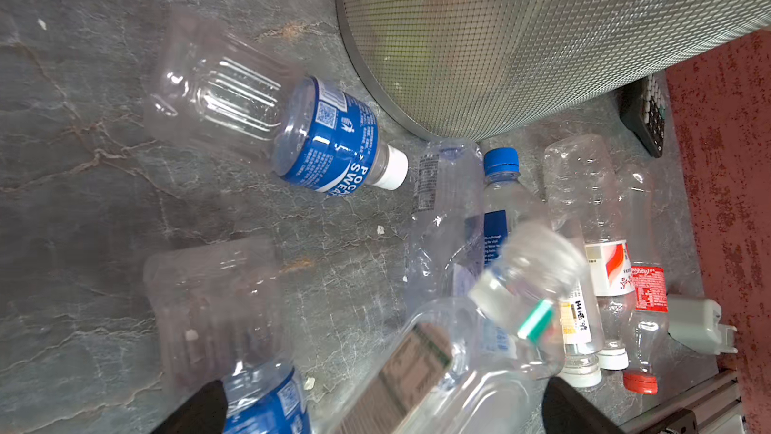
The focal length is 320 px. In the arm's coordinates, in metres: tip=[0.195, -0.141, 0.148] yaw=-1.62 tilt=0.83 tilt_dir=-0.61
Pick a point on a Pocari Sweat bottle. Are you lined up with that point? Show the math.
Pocari Sweat bottle: pixel (313, 149)
Spot straight below the gripper: (281, 335)
Offset right in the image ≈ -0.001 m
Offset up in the image ≈ 0.101 m
Image right, in the arm's axes = (cos(yaw), sin(yaw)) = (cos(-1.62), sin(-1.62)) = (-0.049, -0.999)
Image up, in the arm's axes = (-sin(yaw), cos(yaw)) = (0.999, -0.049)
Move = offset right × image right + offset up × image up = -0.001 × (-0.049, -0.999) + 0.101 × (0.999, -0.049) = (0.101, -0.004) m
New position = tip + move = (0.195, -0.141) + (0.101, -0.004) = (0.296, -0.145) m
Distance to move = √(0.101² + (-0.004)²) = 0.101 m
Lined up (within 0.02 m)? 0.101 ≥ 0.02, so no
